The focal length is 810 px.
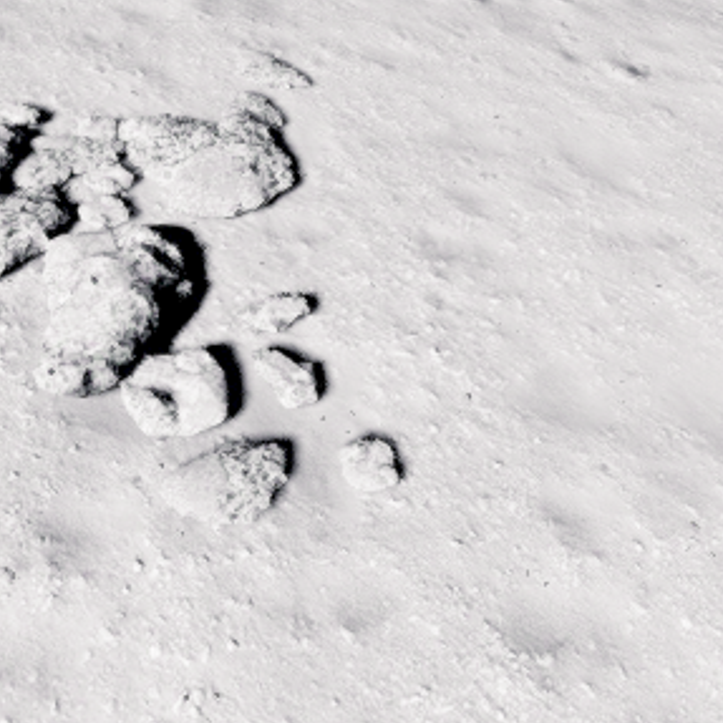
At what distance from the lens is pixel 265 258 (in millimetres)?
8578

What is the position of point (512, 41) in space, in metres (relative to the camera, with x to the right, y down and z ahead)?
(2.25, -5.01, 13.09)

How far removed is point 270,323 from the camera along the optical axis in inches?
306

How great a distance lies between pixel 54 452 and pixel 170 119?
4695 millimetres

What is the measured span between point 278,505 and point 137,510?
3.85ft

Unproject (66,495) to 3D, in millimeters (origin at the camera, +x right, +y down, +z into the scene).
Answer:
(-2440, 1099, 6329)

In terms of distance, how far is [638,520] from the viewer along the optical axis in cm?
747

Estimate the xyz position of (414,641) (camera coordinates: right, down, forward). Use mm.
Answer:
(352, 2123, 6270)

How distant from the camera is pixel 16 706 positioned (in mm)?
5267

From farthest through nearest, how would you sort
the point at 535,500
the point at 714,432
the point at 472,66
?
1. the point at 472,66
2. the point at 714,432
3. the point at 535,500

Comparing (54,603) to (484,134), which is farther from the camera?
(484,134)

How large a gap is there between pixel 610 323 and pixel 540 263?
40.5 inches

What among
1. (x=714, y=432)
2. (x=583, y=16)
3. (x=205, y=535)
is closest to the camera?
(x=205, y=535)

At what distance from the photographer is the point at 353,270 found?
8743mm

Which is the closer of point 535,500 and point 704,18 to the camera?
point 535,500

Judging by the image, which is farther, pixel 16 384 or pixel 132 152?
pixel 132 152

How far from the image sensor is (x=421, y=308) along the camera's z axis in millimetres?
8589

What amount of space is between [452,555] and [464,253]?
148 inches

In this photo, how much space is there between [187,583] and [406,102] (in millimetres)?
7612

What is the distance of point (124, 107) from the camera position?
9.90 m

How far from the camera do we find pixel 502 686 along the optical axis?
622 centimetres

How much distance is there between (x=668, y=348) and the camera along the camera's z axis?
8.96m

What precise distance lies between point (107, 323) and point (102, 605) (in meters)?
2.44
